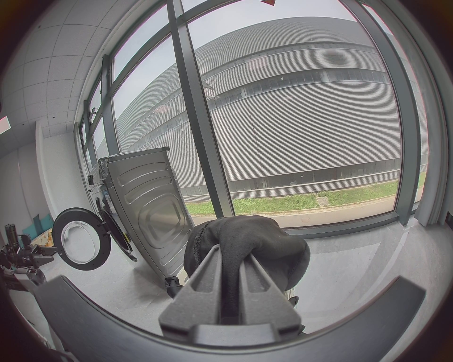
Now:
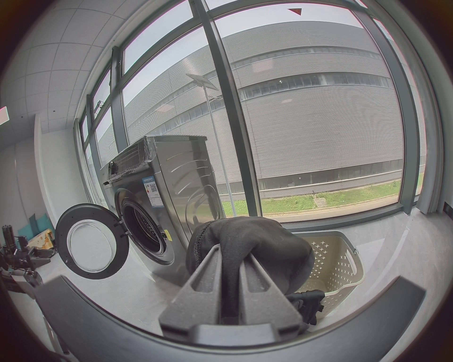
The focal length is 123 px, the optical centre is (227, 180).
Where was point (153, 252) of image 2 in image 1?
[126, 250]
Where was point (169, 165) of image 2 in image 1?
[123, 180]
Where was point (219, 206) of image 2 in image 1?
[182, 210]
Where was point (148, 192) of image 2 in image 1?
[108, 202]
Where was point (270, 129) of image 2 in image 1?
[236, 134]
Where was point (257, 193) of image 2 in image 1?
[228, 199]
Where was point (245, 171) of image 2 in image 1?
[209, 178]
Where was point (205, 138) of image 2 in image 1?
[168, 148]
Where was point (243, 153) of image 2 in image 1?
[206, 160]
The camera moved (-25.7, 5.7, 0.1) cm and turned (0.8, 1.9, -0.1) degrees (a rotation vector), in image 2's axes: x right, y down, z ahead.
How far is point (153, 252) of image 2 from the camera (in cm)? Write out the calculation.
Match in image 1: (126, 250)
Lens distortion: too large to triangulate
Estimated depth ≈ 55.0 cm
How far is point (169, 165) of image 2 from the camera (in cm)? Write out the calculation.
Match in image 1: (123, 180)
Lens distortion: too large to triangulate
Estimated depth ≈ 41.0 cm
